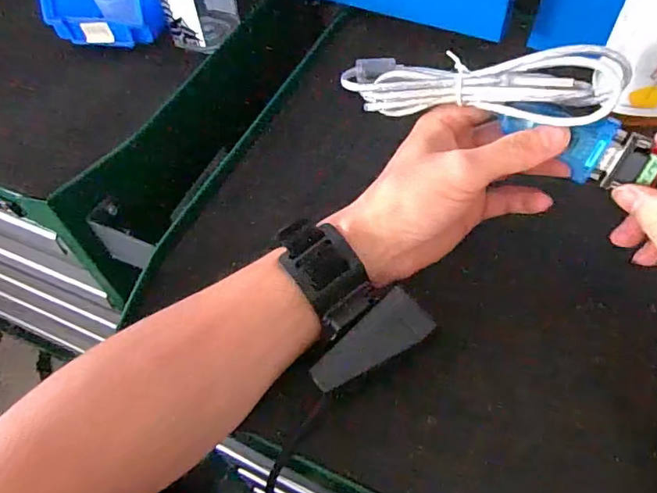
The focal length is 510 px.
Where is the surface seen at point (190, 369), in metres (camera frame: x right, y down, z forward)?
(-0.068, 0.061, 0.253)

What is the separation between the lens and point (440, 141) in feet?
0.935

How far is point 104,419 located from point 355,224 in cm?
15.4

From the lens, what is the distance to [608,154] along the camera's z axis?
0.868 feet

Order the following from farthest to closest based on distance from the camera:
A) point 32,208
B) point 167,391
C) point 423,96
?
point 32,208, point 423,96, point 167,391

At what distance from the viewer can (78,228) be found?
0.407 metres

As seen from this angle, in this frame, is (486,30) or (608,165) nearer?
(608,165)

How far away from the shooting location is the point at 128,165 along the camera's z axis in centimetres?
41.5

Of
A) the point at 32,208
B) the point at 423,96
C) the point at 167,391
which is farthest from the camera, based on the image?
the point at 32,208

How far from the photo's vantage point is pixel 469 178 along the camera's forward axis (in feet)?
0.879

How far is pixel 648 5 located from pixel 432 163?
22.4 cm

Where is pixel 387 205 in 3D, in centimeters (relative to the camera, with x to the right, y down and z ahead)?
(3.2, -2.2, 26.8)

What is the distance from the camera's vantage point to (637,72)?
368mm

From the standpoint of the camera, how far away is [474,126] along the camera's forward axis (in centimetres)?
30.1

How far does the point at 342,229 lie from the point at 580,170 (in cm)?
13.3

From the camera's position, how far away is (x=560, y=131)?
264mm

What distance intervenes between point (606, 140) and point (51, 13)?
0.491 metres

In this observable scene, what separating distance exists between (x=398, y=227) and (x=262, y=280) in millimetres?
77

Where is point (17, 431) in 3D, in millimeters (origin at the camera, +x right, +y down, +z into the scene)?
(-141, 84, 234)

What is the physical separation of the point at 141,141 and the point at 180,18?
0.437 ft

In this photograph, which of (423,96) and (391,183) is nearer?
(391,183)

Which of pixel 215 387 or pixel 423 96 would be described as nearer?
pixel 215 387

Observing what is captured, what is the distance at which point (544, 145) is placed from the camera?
0.265 metres
